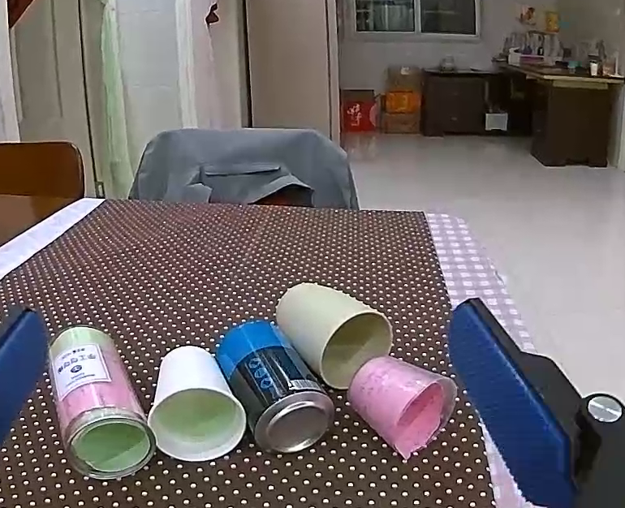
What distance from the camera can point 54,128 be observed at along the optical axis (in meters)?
2.327

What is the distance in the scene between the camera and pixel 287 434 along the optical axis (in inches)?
14.42

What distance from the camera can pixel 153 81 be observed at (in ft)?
7.794

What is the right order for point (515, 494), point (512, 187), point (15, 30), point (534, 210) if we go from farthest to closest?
point (512, 187), point (534, 210), point (15, 30), point (515, 494)

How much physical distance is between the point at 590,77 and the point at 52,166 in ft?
12.898

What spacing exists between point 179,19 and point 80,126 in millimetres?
772

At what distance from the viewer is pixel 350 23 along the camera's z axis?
15.357 feet

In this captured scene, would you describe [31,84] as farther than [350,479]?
Yes

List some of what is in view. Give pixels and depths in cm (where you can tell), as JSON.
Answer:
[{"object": "pink cup", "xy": [399, 402], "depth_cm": 36.2}, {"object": "white cup", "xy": [198, 415], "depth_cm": 36.8}, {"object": "pale green cup", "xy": [336, 333]}]

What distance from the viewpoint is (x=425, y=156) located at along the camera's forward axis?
4089 millimetres

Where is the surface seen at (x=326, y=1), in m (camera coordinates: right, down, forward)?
(0.151, -1.948, 3.557)

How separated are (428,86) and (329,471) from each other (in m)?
4.722

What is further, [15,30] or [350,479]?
[15,30]

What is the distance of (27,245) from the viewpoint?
0.720m

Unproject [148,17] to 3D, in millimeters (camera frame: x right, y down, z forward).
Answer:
(-820, -1187, 2236)

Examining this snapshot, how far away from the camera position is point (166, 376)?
0.380m

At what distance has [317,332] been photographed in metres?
0.437

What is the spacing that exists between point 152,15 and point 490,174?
2595 mm
